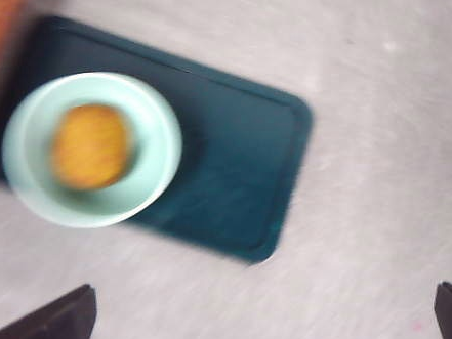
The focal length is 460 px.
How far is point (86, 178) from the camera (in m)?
0.36
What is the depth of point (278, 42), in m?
0.44
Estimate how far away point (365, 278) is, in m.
0.41
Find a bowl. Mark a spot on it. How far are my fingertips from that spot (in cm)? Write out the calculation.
Where the fingertips would meet: pixel (269, 297), depth: about 12.3 cm
Bowl: pixel (153, 158), depth: about 38.0 cm
Forward = object depth - fingertip depth = 38.0 - 12.3 = 25.7 cm
Right of the fingertips: about -9.3 cm
Down from the fingertips: about -5.3 cm
Straight-line distance = sqrt(forward^2 + right^2 + down^2) = sqrt(25.7^2 + (-9.3)^2 + (-5.3)^2) = 27.8 cm
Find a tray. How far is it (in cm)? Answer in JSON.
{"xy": [238, 169], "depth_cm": 41.5}
